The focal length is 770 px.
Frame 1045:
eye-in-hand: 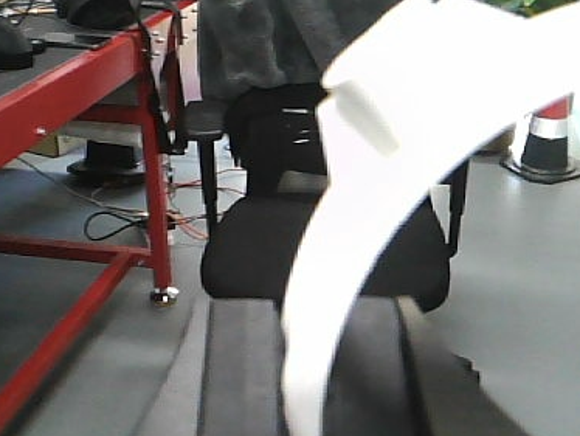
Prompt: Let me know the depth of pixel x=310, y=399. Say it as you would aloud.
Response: Nine centimetres

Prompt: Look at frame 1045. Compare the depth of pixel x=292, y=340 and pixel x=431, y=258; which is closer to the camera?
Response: Pixel x=292, y=340

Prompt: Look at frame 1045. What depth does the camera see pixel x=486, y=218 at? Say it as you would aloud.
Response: Two hundred fifty-one centimetres

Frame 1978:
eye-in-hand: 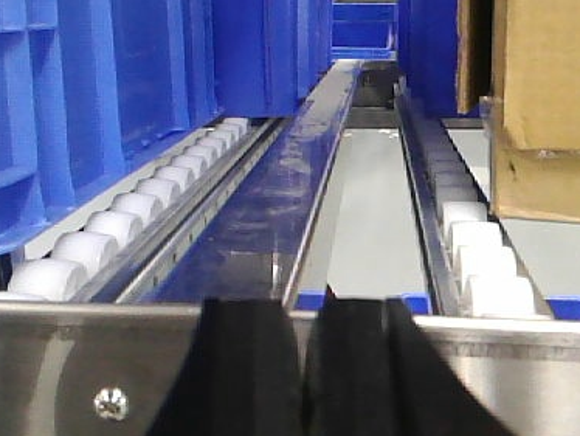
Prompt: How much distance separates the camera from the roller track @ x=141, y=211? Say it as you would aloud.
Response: Forty-one centimetres

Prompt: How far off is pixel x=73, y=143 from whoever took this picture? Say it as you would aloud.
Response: Thirty-six centimetres

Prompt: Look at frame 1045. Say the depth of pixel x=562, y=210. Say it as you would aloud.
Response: Two hundred fifty-four centimetres

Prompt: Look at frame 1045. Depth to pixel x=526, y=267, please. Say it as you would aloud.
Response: Two hundred twenty-two centimetres

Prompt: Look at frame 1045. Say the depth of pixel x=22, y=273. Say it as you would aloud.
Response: Two hundred thirty-two centimetres

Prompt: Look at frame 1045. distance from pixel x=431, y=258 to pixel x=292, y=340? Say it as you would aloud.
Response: One hundred forty-three centimetres

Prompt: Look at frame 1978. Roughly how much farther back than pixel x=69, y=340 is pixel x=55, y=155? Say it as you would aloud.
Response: Eleven centimetres

